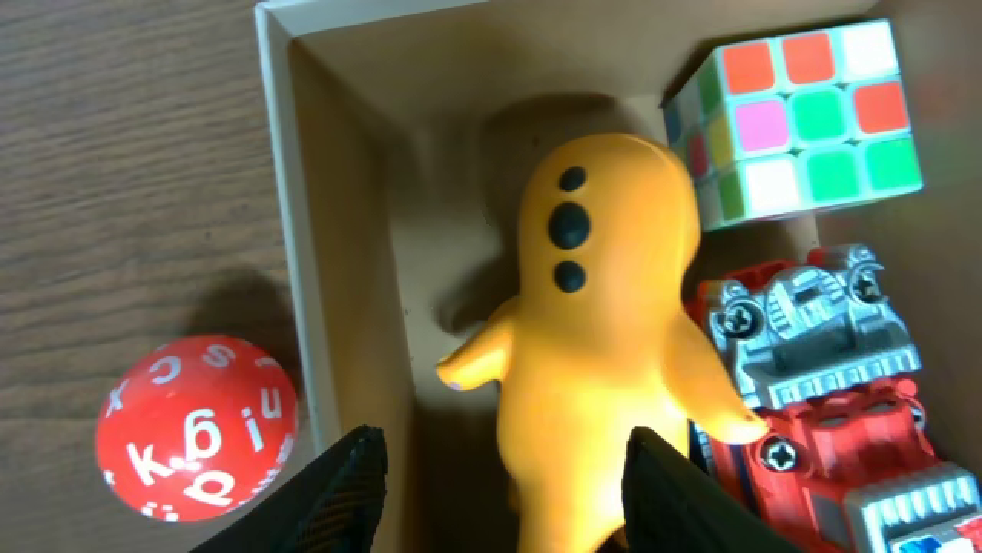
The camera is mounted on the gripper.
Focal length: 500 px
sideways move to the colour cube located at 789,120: right by 9 cm
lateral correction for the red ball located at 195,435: left
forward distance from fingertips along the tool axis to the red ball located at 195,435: 5 cm
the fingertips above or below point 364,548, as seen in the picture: above
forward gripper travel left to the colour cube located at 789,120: 9 cm
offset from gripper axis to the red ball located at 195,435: left by 9 cm, then down by 4 cm
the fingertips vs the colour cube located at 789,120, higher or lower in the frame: lower
